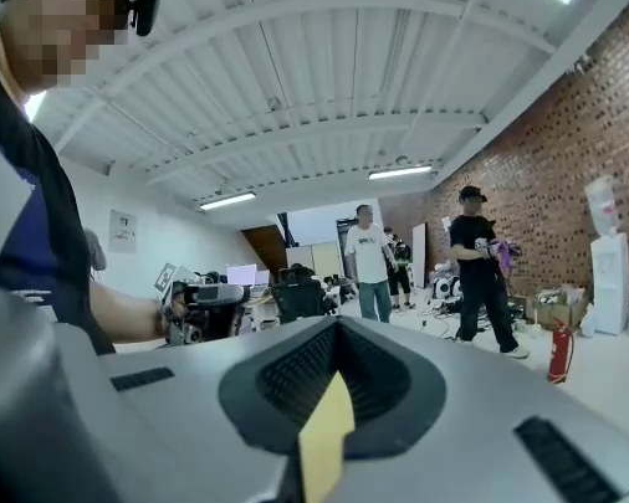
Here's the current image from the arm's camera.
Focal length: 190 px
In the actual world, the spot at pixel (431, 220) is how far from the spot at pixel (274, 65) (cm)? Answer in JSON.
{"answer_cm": 462}
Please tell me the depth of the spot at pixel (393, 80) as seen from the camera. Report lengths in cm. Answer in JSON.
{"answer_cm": 140}
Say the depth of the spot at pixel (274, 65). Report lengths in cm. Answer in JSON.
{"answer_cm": 122}
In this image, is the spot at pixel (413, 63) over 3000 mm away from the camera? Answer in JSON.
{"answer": false}
